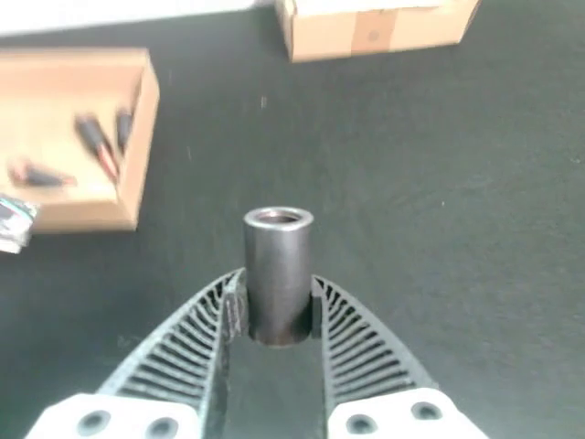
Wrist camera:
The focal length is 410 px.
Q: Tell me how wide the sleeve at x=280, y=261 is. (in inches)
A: About 0.7 inches.
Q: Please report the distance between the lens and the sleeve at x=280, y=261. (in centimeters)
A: About 11.5 centimeters.
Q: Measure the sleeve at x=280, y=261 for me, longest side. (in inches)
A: About 1.6 inches.
